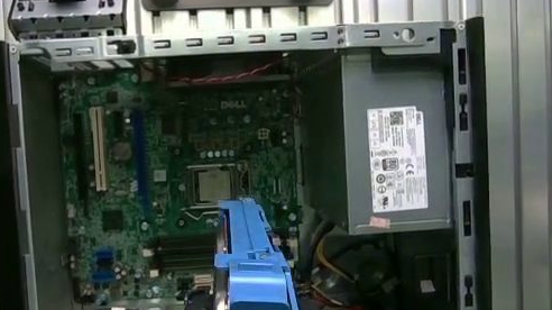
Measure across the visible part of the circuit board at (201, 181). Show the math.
Physical size ≈ 24.3 cm
Endpoints: (66, 189), (296, 176)
Size in the image = √((296 − 66)² + (189 − 176)²) = 230 px
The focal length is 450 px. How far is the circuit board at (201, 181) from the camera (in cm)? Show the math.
Depth = focal length × physical size / size in the image = 450 × 24.3 / 230 = 47.5 cm
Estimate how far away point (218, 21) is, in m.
0.479
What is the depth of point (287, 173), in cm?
47.1
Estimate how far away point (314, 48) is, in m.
0.310
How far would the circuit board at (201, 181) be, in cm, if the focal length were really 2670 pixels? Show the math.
Depth = focal length × physical size / size in the image = 2670 × 24.3 / 230 = 282.1 cm
